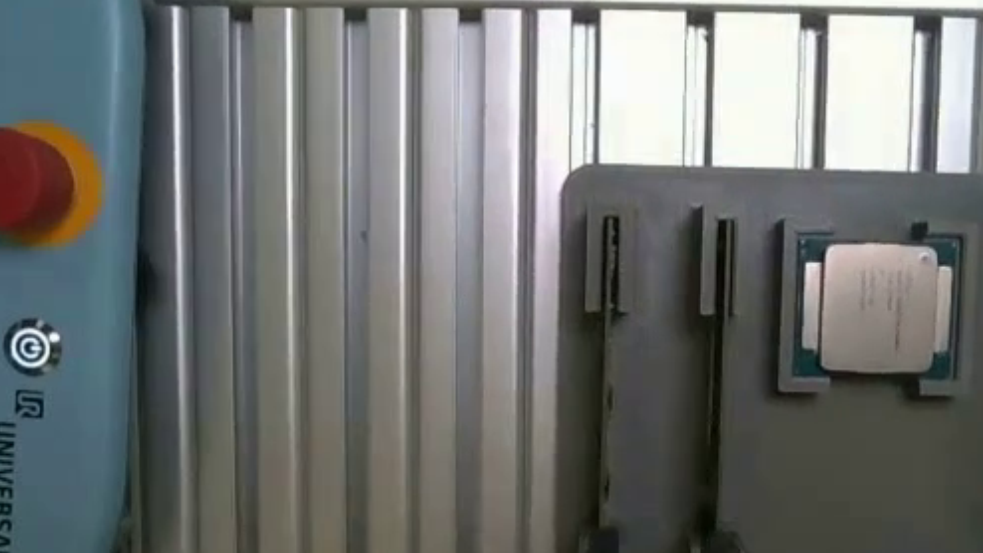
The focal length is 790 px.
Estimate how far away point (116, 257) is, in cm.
24.0
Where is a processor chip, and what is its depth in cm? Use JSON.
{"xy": [880, 291], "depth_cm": 25.6}
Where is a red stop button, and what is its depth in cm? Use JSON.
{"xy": [12, 178], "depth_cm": 21.7}
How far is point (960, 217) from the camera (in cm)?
26.9
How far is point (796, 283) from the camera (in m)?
0.26
